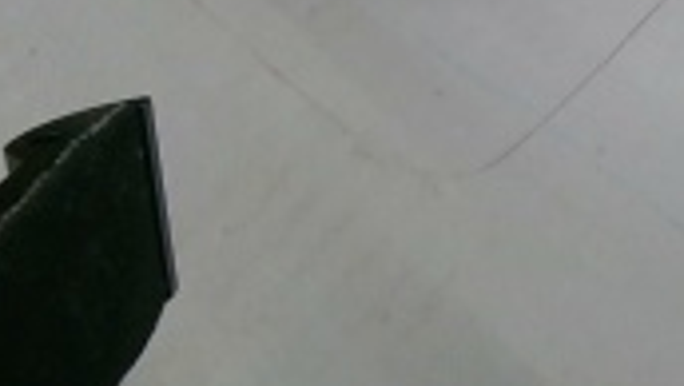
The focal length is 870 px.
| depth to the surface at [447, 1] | 26.1 centimeters |
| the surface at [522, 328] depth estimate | 21.4 centimeters |
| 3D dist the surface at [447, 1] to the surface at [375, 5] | 2.2 centimeters |
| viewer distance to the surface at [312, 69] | 25.9 centimeters |
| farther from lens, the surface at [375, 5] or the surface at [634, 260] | the surface at [375, 5] |
